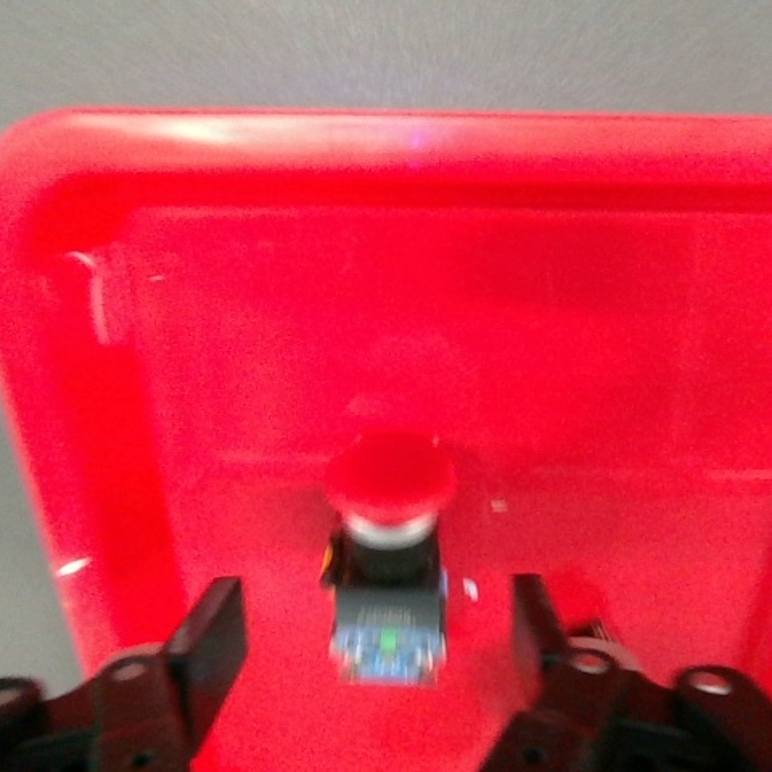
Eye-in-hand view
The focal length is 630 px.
What is the current distance between the fingertips and the red tray seen at (655, 322)?
Answer:
11.6 cm
